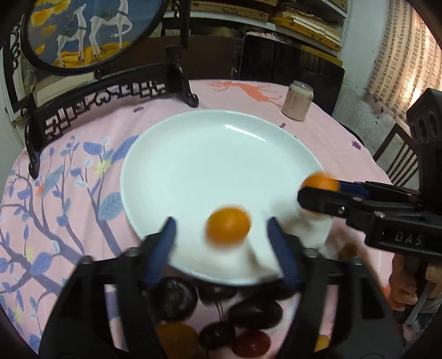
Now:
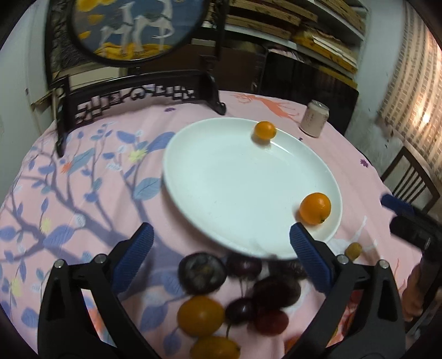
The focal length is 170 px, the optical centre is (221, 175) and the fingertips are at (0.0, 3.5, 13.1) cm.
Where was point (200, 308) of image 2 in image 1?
[172, 334]
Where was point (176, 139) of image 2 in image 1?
[137, 145]
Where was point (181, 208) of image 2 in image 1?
[138, 227]
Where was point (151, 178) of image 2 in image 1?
[115, 193]
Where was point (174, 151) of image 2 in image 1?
[134, 160]
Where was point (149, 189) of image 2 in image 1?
[113, 206]
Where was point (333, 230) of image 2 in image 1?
[325, 228]
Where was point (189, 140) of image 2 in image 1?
[152, 143]
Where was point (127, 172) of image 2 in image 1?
[93, 188]
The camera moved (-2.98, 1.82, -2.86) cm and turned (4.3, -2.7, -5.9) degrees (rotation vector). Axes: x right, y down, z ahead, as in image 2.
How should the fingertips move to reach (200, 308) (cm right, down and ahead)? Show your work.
Match in image 1: (172, 334)
Lens distortion: too large to triangulate
Depth by eye ~ 9.5 cm
Right of the camera ~ -1.5 cm
Down from the camera ~ 9.7 cm
From the fingertips = (right, down, depth) - fingertips = (-1.5, 9.7, 9.5) - (0.0, 3.5, 13.1) = (-1.5, 6.2, -3.6) cm
If I closed now, would that point be between the fingertips? no
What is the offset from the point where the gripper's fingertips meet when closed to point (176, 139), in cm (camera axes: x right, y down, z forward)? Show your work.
Match in image 1: (137, 145)
Lens distortion: too large to triangulate
Depth by eye ~ 22.3 cm
Right of the camera ~ -6.0 cm
Down from the camera ~ -4.9 cm
From the fingertips = (right, down, depth) - fingertips = (-6.0, -4.9, 22.3) - (0.0, 3.5, 13.1) = (-6.0, -8.4, 9.2) cm
If I closed now, would that point be between the fingertips? no
